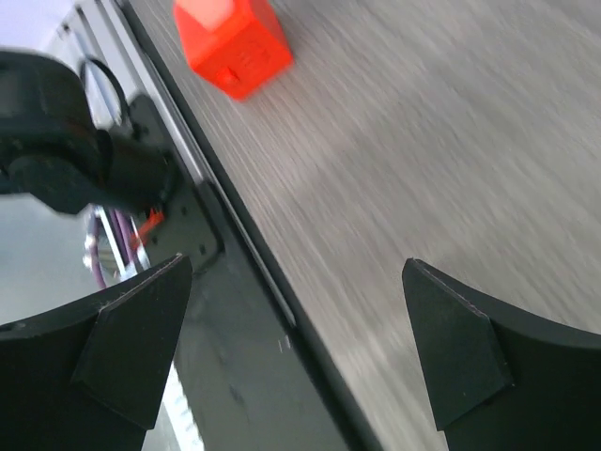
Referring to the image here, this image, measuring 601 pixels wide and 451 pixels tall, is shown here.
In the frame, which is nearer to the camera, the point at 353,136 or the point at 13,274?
the point at 353,136

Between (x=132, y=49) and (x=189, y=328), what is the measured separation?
0.997ft

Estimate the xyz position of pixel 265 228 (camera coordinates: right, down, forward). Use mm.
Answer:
(-27, 3, 275)

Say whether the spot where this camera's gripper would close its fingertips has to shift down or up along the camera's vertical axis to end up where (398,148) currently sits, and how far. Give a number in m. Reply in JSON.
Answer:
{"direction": "up", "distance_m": 0.066}

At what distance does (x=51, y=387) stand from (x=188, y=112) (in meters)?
0.31

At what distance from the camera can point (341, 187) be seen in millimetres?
249

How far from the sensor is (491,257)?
199 mm

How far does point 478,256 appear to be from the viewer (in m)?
0.20

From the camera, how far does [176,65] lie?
35.6cm

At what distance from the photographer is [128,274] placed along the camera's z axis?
1.116ft

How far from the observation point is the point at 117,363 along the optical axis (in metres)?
0.09

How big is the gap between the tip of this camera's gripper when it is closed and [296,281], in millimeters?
108

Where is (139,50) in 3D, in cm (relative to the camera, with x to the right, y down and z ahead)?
(-17.5, -18.8, 39.3)

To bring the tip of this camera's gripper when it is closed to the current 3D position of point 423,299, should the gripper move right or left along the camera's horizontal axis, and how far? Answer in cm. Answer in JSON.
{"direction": "right", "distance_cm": 4.5}

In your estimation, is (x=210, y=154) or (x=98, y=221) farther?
(x=98, y=221)

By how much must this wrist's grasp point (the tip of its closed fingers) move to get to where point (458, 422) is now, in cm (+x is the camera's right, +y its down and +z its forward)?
(4.5, 3.5, -5.1)

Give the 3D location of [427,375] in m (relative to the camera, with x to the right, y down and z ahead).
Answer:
(0.042, 0.050, 0.122)

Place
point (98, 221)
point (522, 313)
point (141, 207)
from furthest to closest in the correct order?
point (98, 221)
point (141, 207)
point (522, 313)

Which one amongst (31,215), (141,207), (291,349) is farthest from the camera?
(31,215)

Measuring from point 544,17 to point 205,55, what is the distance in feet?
0.68

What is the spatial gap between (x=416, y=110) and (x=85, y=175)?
21.6 centimetres

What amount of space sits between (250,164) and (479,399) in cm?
23.8

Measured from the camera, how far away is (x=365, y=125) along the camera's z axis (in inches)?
9.74

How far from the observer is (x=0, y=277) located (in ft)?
1.50

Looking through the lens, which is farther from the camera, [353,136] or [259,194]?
[259,194]

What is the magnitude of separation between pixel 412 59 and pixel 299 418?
0.801ft

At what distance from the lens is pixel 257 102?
29.7 cm
